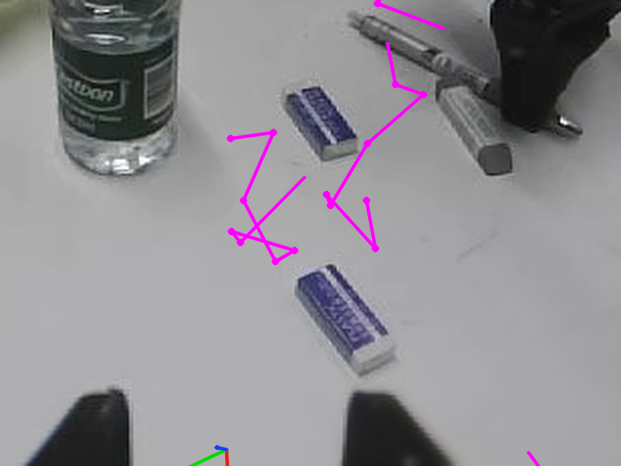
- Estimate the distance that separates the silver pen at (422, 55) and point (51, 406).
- about 293 millimeters
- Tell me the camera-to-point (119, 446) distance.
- about 104 millimeters
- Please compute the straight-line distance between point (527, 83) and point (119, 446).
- about 438 millimeters
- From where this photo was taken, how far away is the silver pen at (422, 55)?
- about 564 millimeters
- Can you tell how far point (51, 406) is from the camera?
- about 392 millimeters
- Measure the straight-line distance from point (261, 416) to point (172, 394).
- about 37 millimeters
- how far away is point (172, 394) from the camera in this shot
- about 404 millimeters
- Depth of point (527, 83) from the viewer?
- about 512 millimeters
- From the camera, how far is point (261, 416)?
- about 403 millimeters
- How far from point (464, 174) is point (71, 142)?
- about 198 millimeters
